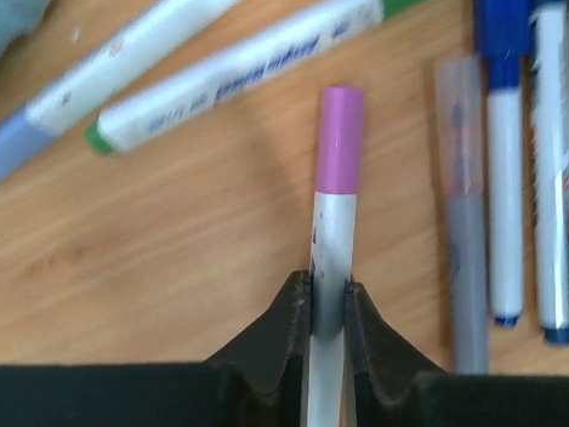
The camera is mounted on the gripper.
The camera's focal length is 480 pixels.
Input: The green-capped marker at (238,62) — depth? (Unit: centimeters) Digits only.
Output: 13.5
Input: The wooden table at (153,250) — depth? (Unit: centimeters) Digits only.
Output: 15.6
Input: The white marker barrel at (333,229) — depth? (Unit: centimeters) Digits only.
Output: 13.6
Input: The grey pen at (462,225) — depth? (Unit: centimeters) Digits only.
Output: 13.7
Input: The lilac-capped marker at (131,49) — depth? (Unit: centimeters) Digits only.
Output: 13.8
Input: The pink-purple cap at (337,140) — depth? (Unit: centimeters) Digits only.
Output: 13.3
